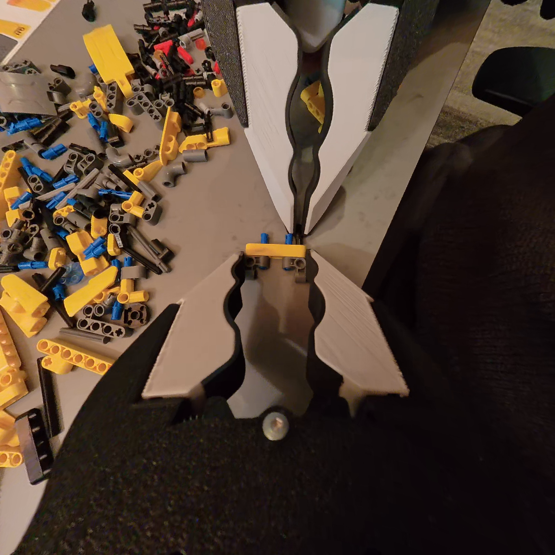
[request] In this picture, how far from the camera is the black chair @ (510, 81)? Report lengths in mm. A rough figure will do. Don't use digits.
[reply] Two hundred seventy-three millimetres.
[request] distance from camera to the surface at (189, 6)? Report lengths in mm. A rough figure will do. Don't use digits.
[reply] One hundred ninety-one millimetres.
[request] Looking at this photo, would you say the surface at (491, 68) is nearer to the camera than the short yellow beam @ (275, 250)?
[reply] No.
